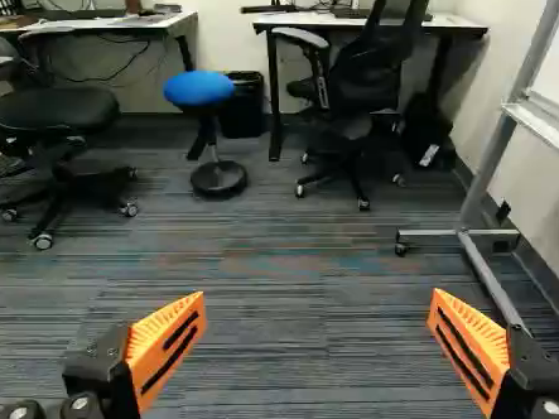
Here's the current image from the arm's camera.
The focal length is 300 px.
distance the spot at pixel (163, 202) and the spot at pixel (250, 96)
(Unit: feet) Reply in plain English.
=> Looks like 3.2 ft.
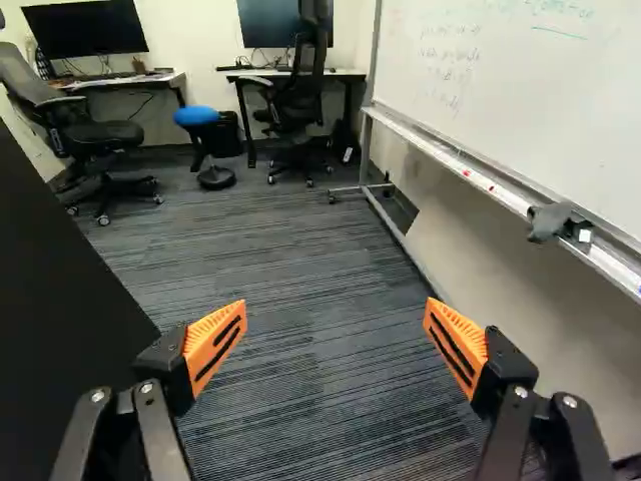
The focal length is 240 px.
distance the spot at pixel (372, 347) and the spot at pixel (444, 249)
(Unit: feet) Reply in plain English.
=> Looks like 2.0 ft.
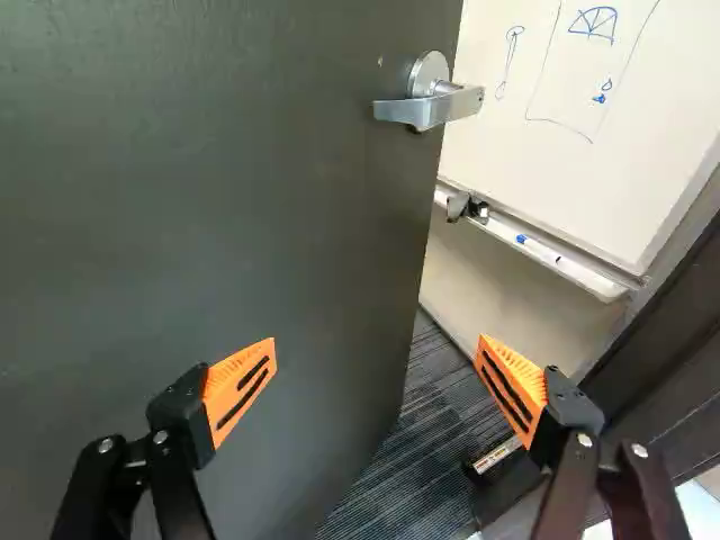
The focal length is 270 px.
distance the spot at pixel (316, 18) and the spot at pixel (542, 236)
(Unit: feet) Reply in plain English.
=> Looks like 2.2 ft.
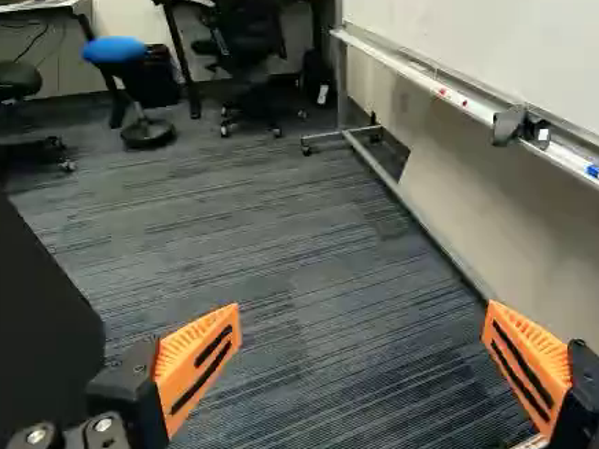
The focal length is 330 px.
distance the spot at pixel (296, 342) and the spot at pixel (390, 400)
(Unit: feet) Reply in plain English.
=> Looks like 1.2 ft.
